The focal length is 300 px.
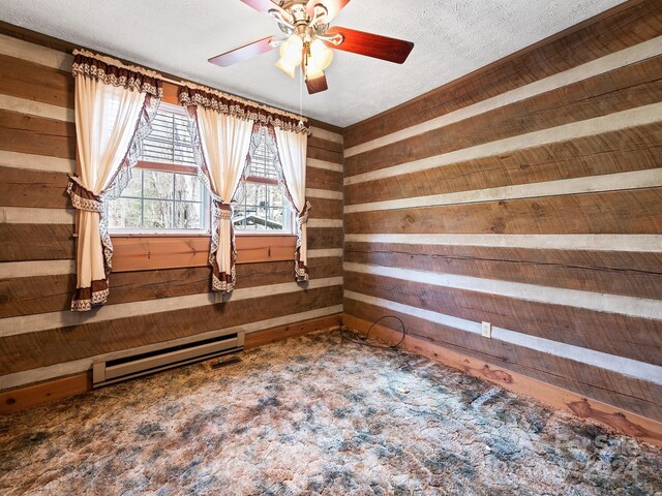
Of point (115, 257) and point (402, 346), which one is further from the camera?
point (402, 346)

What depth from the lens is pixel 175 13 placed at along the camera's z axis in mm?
1868

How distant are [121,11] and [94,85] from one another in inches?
23.3

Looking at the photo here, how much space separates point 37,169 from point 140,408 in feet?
5.78

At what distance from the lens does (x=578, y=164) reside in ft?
6.45

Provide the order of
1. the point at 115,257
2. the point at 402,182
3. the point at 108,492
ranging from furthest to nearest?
1. the point at 402,182
2. the point at 115,257
3. the point at 108,492

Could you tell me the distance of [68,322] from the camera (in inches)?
86.6

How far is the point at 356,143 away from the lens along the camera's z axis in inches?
143

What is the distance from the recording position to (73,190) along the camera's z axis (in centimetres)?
216

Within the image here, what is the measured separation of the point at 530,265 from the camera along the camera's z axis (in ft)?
7.24

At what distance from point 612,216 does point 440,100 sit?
1.64m

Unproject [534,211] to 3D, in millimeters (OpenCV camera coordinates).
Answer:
(1454, -263, 2178)

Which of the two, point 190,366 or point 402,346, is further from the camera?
point 402,346

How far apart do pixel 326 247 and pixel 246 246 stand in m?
1.02

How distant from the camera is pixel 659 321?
1706mm

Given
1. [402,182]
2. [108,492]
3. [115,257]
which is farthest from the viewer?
[402,182]

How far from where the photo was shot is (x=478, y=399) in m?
2.18

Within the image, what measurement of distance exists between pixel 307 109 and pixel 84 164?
2.05m

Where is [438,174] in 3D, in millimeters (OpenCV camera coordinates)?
(982, -678, 2791)

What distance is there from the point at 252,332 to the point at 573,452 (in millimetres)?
2561

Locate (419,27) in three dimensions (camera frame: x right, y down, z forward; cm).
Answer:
(57, -143, 197)

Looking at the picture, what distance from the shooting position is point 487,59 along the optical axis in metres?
2.32

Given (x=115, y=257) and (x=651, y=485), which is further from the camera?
(x=115, y=257)
